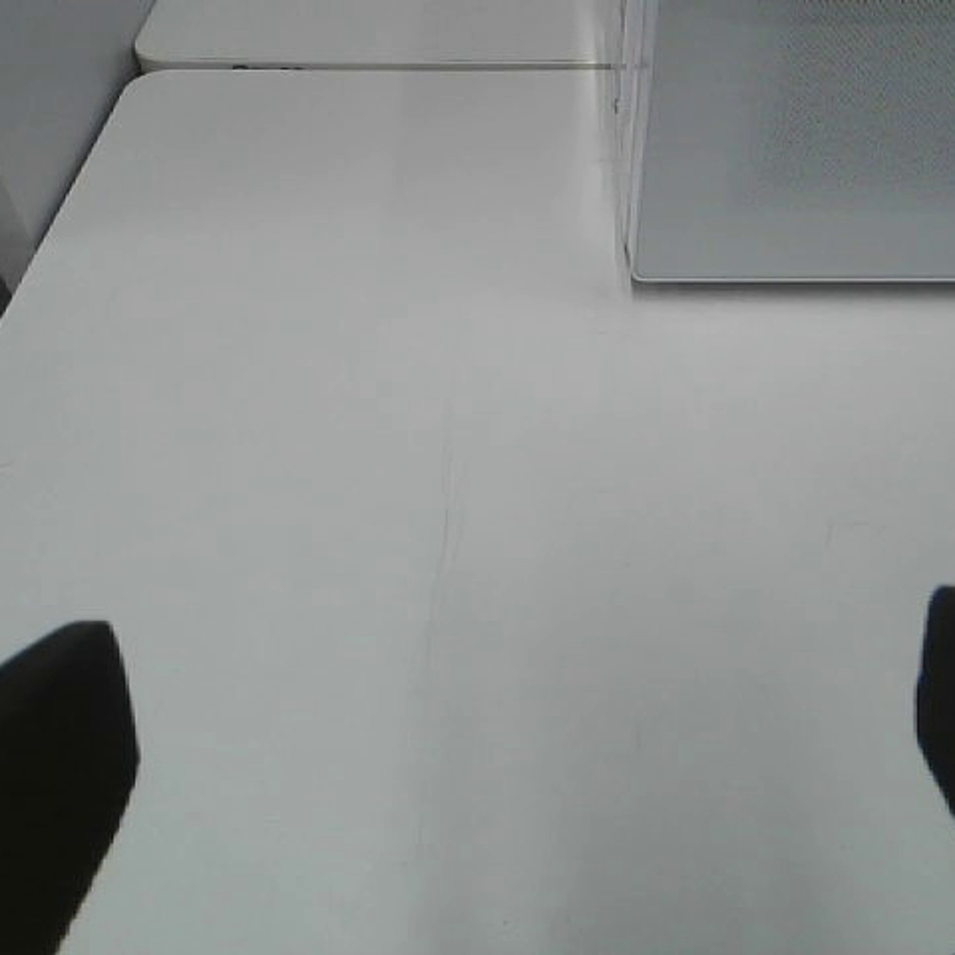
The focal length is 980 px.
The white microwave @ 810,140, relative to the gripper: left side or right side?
Right.

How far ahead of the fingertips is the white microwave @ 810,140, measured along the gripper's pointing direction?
37.7 centimetres.

